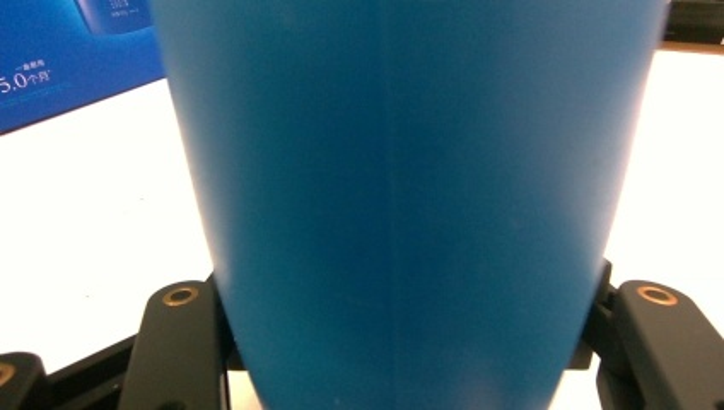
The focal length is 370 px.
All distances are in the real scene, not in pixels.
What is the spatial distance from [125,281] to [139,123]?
16.8 cm

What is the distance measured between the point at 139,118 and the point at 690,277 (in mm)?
332

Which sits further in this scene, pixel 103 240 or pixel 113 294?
pixel 103 240

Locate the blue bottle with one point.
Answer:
(402, 188)

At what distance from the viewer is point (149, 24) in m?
0.329

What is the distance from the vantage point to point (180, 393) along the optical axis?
0.051 m

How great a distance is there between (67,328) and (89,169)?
12.6 centimetres

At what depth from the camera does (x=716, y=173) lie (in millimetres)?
170

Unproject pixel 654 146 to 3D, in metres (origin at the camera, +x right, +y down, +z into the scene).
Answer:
(0.153, -0.030, 0.192)

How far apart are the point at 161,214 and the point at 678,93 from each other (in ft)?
1.041

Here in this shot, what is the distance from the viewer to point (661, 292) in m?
0.071

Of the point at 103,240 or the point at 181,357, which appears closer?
the point at 181,357

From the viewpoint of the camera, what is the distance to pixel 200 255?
0.509 ft

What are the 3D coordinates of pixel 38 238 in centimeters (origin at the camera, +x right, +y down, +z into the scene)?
(-15.2, 1.6, 17.3)

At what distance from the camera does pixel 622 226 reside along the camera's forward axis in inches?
5.85

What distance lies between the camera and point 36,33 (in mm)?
273

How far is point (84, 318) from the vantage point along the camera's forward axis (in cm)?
13.4

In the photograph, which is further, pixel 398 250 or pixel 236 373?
pixel 236 373
